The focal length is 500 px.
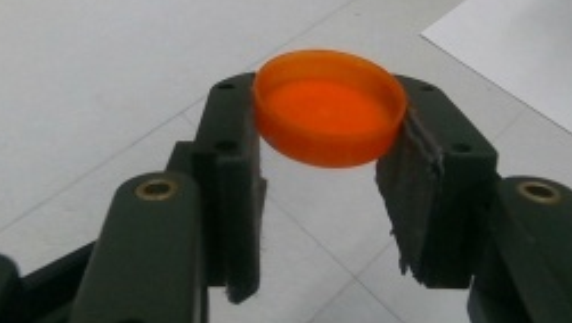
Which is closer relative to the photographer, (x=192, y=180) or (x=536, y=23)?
(x=192, y=180)

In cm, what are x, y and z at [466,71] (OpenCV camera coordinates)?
(7.5, -3.8, 20.7)

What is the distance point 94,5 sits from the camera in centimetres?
23.0

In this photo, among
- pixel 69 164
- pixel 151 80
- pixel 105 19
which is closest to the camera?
pixel 69 164

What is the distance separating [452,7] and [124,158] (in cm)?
16.1

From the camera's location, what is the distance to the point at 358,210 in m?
0.17

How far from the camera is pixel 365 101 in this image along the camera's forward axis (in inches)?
3.45

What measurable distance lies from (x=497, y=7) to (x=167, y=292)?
22.5 centimetres

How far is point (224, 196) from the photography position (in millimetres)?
77

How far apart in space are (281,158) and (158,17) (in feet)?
0.32

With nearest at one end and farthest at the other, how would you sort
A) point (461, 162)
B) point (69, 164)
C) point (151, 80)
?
point (461, 162)
point (69, 164)
point (151, 80)

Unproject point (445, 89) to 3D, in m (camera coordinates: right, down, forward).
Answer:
(0.065, -0.029, 0.201)

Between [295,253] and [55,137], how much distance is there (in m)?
0.10

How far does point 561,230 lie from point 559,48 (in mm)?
184

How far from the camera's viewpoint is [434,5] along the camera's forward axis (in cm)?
23.0

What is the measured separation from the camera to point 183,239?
6.3 centimetres

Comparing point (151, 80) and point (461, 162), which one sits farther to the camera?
point (151, 80)

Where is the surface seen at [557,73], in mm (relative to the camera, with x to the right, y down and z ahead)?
(113, -37, 206)

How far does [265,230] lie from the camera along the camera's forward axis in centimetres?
16.6

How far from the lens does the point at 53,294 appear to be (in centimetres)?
6.7

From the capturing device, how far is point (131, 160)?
0.594 ft

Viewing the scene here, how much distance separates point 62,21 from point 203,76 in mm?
75

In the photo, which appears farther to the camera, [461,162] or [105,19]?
[105,19]
